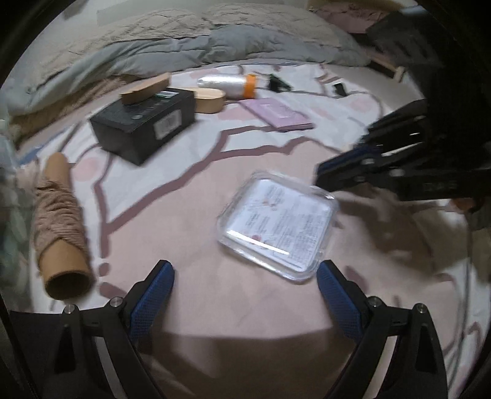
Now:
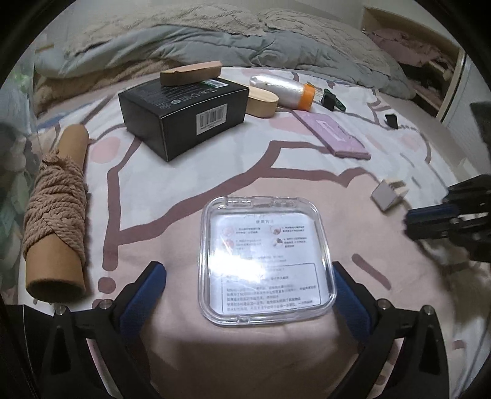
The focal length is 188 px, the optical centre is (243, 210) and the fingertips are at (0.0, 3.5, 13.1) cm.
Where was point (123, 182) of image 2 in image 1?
[107, 190]
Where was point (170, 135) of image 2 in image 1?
[138, 144]
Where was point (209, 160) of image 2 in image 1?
[171, 157]
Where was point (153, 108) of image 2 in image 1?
[120, 126]
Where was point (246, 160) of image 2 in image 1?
[201, 150]
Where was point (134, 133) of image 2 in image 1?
[108, 150]
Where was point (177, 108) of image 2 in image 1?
[139, 122]
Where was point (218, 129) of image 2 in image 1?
[176, 130]
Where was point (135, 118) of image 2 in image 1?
[107, 137]
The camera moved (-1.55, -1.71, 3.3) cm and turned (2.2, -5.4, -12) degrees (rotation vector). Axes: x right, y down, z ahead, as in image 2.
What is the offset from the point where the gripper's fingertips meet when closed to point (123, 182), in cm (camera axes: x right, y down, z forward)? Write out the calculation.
Same point in image 1: (107, 190)
Lens distortion: too large to triangulate
Depth ≈ 13.3 cm
Right of the camera ≈ -10.0 cm
Down from the camera ≈ -2.3 cm
Offset = (right, down, depth) − fingertips = (-10.0, -2.3, 13.3) − (0.0, 3.5, 13.1) = (-10.0, -5.8, 0.2) cm
Is that point where the fingertips would close? no
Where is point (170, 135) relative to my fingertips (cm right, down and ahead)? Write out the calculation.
Same point in image 1: (138, 144)
Lens distortion: too large to triangulate
Depth ≈ 12.8 cm
Right of the camera ≈ -5.5 cm
Down from the camera ≈ -5.7 cm
Offset = (right, down, depth) − fingertips = (-5.5, -5.7, 12.8) − (0.0, 3.5, 13.1) = (-5.5, -9.2, -0.3) cm
Is that point where the fingertips would close? no
